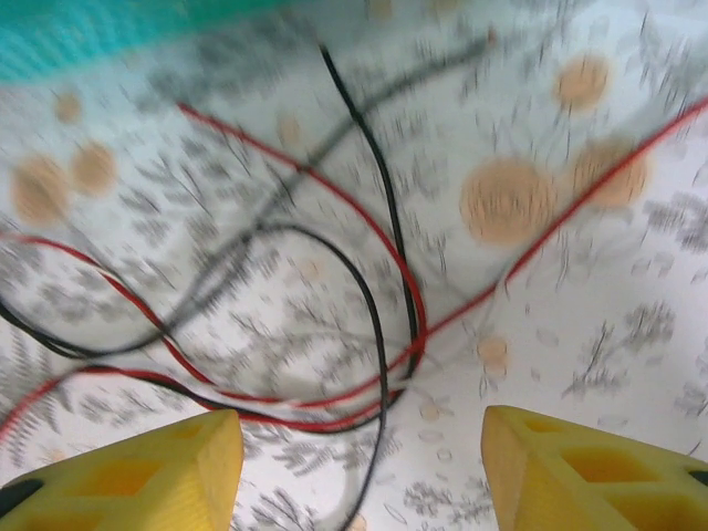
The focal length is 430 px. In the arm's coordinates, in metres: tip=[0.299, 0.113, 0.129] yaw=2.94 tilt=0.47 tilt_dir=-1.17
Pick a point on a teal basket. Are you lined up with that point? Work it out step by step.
Teal basket: at (90, 28)
Where the gripper would land: (426, 327)
Gap right in the picture ≈ -0.129 m
Gap up in the picture ≈ 0.130 m
Picture right, in the arm's axes = (cos(yaw), sin(yaw)) = (cos(2.94), sin(2.94)) = (-0.980, 0.200)
Picture up, in the arm's axes = (-sin(yaw), cos(yaw)) = (-0.200, -0.980)
Move = gap right · picture right + gap up · picture up = -0.129 · (-0.980, 0.200) + 0.130 · (-0.200, -0.980) = (0.100, -0.153) m
Goal = tip + move = (0.299, 0.113) + (0.100, -0.153) = (0.399, -0.040) m
Distance to move = √(0.100² + (-0.153)²) = 0.183 m
Lined up (within 0.02 m)? 0.183 ≥ 0.02, so no
